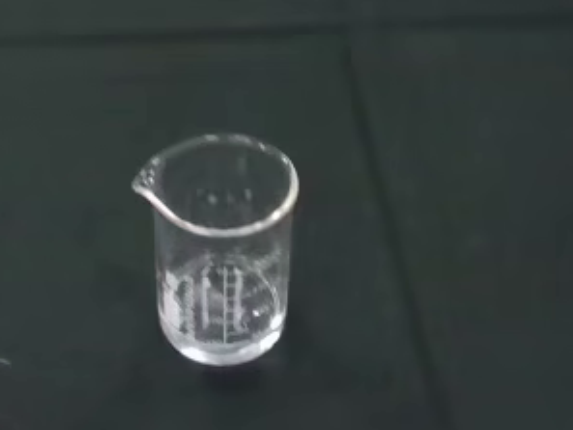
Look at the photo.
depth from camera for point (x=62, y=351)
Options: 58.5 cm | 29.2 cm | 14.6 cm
58.5 cm
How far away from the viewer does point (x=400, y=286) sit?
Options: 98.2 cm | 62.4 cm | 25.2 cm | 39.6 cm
62.4 cm
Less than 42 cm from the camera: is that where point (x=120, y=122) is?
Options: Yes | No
No
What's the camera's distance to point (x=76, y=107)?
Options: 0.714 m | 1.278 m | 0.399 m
0.714 m
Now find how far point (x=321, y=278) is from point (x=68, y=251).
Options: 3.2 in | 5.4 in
5.4 in
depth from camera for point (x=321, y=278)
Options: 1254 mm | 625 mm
625 mm
